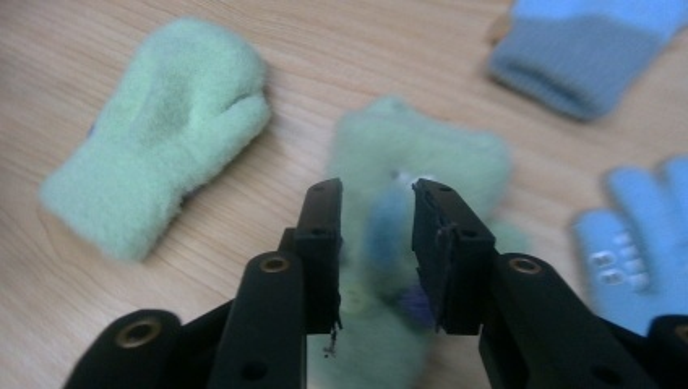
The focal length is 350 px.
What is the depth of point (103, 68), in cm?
19.6
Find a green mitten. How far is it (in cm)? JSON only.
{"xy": [185, 112], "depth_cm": 15.1}
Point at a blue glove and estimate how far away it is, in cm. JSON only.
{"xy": [633, 239], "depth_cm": 13.3}
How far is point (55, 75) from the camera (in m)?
0.196
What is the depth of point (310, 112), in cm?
17.5
